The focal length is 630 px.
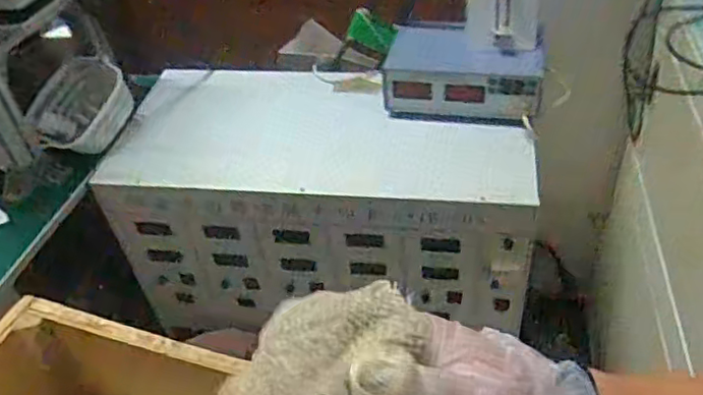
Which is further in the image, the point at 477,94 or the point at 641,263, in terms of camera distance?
the point at 641,263

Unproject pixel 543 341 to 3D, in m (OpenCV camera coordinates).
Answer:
(0.362, 0.271, 1.174)

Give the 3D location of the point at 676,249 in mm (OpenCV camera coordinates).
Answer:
(610, 99, 1163)

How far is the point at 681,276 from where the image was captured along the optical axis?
1146mm

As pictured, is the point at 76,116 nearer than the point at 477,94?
No

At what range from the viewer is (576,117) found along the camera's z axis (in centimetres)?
115.2

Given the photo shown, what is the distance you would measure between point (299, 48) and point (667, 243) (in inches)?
31.31

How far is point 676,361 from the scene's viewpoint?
1.072 m

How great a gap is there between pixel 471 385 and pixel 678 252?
1098 millimetres

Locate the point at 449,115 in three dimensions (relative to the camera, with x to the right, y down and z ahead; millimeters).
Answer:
(163, -137, 1046)

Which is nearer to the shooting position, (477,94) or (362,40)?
(477,94)

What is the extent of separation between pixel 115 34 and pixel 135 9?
0.183 feet

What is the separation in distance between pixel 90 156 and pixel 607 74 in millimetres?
919

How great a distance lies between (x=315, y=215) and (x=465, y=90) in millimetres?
319

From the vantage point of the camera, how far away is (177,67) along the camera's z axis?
1.163 metres

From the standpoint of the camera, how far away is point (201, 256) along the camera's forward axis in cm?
112.7

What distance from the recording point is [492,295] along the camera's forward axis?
41.15 inches

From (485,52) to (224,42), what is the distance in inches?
18.91

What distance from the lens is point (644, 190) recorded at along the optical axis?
45.18 inches

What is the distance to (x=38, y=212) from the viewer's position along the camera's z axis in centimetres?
106.1

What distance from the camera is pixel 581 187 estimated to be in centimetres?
117.9
